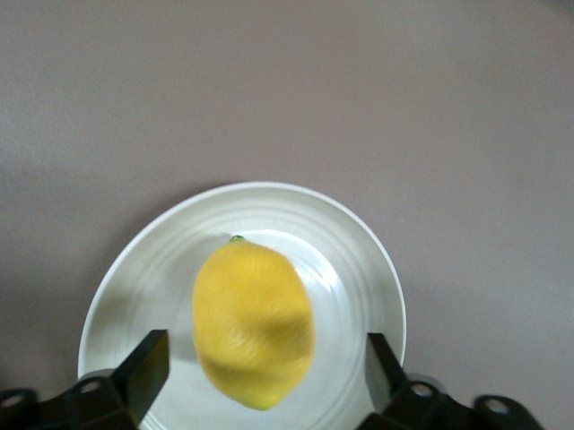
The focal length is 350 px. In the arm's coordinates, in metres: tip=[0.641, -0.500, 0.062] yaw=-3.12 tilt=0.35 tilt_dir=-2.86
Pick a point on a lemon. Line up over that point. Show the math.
Lemon: at (254, 336)
Going straight down, the gripper lands at: (268, 350)
Error right in the image ≈ -0.009 m
Error up in the image ≈ 0.010 m
Image right, in the arm's axes = (cos(yaw), sin(yaw)) = (cos(-3.12), sin(-3.12)) = (-1.000, -0.022)
Image up, in the arm's axes = (-sin(yaw), cos(yaw)) = (0.022, -1.000)
Move = error right × image right + error up × image up = -0.009 × (-1.000, -0.022) + 0.010 × (0.022, -1.000) = (0.009, -0.010) m
Goal = tip + move = (0.641, -0.500) + (0.009, -0.010) = (0.650, -0.510) m
Length of the move = √(0.009² + (-0.010)²) = 0.013 m
Lined up before the move (within 0.02 m)? 0.013 < 0.02, so yes
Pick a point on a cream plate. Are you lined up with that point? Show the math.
Cream plate: at (343, 266)
Going straight down, the gripper lands at: (268, 350)
Error right in the image ≈ 0.068 m
Error up in the image ≈ 0.030 m
Image right, in the arm's axes = (cos(yaw), sin(yaw)) = (cos(-3.12), sin(-3.12)) = (-1.000, -0.022)
Image up, in the arm's axes = (-sin(yaw), cos(yaw)) = (0.022, -1.000)
Move = error right × image right + error up × image up = 0.068 × (-1.000, -0.022) + 0.030 × (0.022, -1.000) = (-0.067, -0.031) m
Goal = tip + move = (0.641, -0.500) + (-0.067, -0.031) = (0.574, -0.531) m
Length of the move = √((-0.067)² + (-0.031)²) = 0.074 m
Lined up (within 0.02 m)? 0.074 ≥ 0.02, so no
